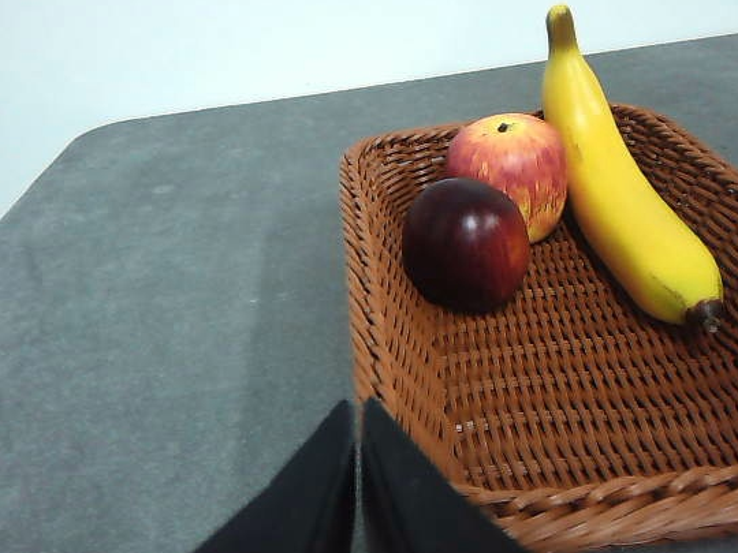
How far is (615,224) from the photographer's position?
31.4 cm

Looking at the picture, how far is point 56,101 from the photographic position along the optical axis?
669 mm

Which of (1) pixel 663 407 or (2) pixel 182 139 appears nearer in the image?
(1) pixel 663 407

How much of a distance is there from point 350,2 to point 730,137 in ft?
1.263

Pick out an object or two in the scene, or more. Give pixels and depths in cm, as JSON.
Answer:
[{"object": "banana", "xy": [622, 201], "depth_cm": 31.9}, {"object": "wicker basket", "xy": [417, 392], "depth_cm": 24.4}, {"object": "red-yellow apple", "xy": [513, 165], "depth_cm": 32.9}, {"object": "dark red-purple fruit", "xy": [465, 245], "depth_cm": 29.5}]

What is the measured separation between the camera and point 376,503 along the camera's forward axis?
0.099m

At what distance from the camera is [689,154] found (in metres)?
0.335

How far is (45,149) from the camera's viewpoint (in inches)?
27.31

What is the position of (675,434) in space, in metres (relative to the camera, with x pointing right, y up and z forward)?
(0.120, -0.062, 0.248)

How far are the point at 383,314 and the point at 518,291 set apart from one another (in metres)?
0.113

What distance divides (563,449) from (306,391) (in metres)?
0.119

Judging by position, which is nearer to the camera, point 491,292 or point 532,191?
point 491,292

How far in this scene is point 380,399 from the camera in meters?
0.204

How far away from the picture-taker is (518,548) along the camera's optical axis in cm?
7.4

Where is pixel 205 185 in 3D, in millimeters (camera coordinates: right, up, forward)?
(-137, 77, 519)

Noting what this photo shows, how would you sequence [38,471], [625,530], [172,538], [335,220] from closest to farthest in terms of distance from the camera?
[625,530] < [172,538] < [38,471] < [335,220]

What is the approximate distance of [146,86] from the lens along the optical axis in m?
0.671

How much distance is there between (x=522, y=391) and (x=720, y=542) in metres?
0.089
